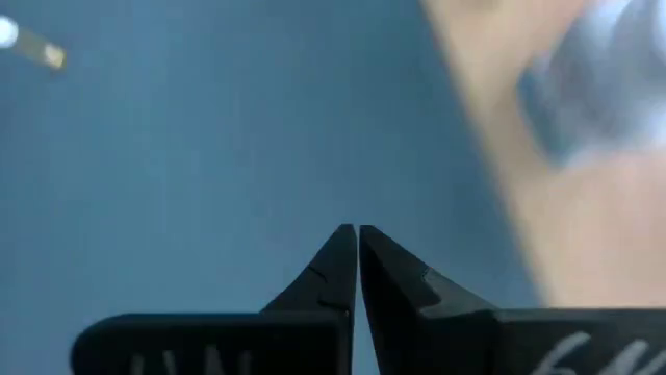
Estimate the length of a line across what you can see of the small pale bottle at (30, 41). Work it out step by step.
True span ~ 2.6 cm
Endpoints: (25, 57), (34, 33)
Span in the image = sqrt((34 - 25)**2 + (57 - 33)**2) = 26 px
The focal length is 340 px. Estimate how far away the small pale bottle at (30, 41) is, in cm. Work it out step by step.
Distance from the camera = focal length * true span / span in the image = 340 * 2.6 / 26 = 34.0 cm
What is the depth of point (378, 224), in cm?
31.1
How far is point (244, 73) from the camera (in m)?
0.346
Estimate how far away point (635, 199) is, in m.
0.149
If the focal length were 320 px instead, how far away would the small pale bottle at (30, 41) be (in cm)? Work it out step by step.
Distance from the camera = focal length * true span / span in the image = 320 * 2.6 / 26 = 32.0 cm
